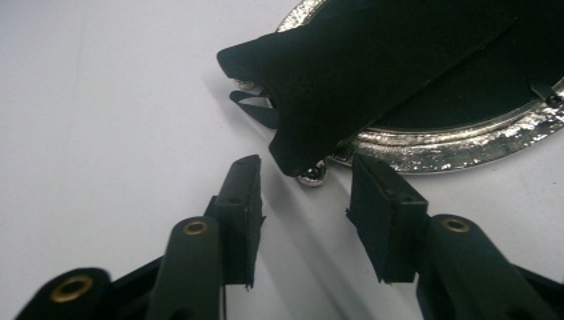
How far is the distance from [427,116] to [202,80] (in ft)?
0.343

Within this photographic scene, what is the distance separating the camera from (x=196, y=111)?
0.136m

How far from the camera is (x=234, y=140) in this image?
12.8cm

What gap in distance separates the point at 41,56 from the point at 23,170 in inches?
2.77

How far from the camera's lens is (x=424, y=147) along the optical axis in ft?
0.375

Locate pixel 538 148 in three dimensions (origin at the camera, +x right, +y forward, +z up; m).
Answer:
(0.106, 0.118, 0.005)

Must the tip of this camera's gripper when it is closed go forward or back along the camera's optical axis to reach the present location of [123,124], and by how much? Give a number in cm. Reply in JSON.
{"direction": "forward", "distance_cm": 2.3}

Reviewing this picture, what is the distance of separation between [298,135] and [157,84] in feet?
0.277

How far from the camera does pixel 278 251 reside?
4.20 inches

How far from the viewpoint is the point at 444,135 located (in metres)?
0.114

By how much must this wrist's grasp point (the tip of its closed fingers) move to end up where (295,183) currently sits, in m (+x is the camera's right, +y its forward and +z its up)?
(-0.003, 0.006, -0.003)

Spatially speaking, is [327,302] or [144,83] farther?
[144,83]

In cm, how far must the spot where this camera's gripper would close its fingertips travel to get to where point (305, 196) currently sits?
0.9

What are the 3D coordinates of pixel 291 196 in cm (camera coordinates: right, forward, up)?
(0.4, 11.6, -1.5)

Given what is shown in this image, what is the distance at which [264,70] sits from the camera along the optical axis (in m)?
0.121

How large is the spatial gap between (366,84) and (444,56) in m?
0.037

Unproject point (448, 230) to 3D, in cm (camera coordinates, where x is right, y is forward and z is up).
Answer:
(3.7, 6.3, -1.5)

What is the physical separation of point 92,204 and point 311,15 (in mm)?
138

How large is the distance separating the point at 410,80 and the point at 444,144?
1.14 inches

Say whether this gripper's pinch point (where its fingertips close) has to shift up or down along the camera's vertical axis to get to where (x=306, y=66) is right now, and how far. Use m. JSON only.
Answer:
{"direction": "up", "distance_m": 0.046}

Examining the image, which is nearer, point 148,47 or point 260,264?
point 260,264

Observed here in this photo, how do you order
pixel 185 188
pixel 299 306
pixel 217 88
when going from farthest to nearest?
pixel 217 88
pixel 185 188
pixel 299 306

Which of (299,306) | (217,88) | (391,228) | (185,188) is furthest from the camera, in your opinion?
(217,88)

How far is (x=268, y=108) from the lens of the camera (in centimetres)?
12.1

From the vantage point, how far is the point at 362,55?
122 millimetres

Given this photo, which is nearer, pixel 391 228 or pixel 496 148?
pixel 391 228

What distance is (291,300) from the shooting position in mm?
99
